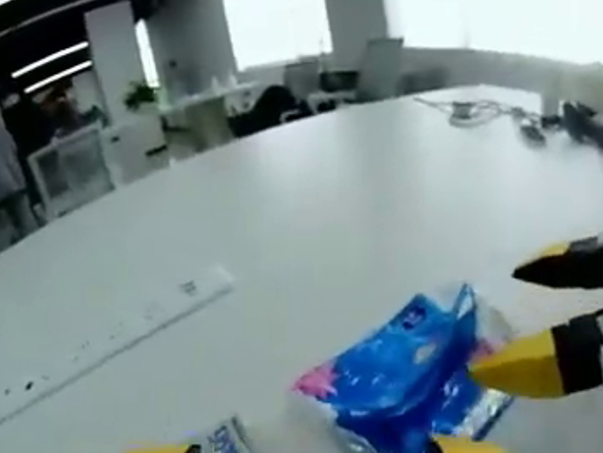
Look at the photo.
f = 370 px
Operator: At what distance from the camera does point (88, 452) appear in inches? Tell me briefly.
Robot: About 7.6 in.
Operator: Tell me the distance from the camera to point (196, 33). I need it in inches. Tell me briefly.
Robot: Looks like 172.2 in.
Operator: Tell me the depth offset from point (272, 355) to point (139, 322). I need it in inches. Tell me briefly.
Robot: 2.5 in, approximately.
